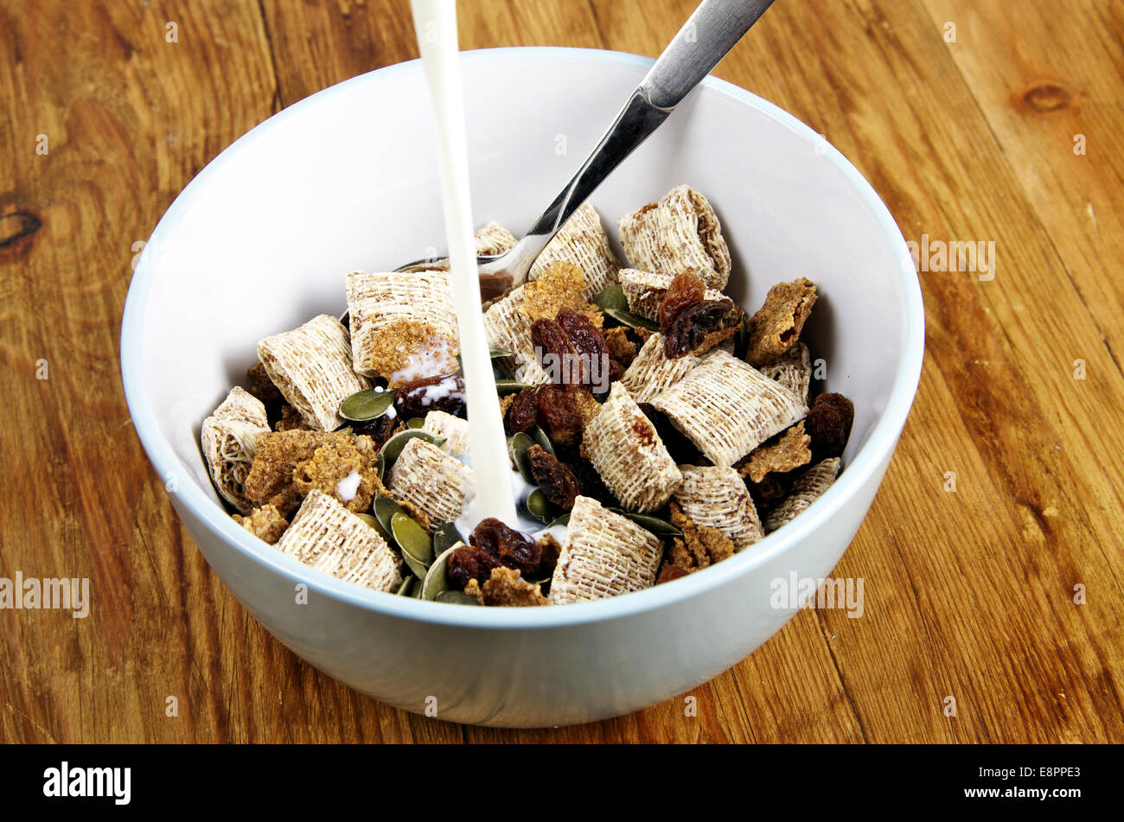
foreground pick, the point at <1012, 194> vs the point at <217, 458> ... The point at <217, 458>.
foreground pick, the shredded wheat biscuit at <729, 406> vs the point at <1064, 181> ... The shredded wheat biscuit at <729, 406>.
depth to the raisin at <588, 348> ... 341 mm.
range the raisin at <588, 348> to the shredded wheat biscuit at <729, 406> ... 33 mm.
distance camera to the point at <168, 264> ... 323 mm.
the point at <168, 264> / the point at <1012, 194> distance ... 206 mm.
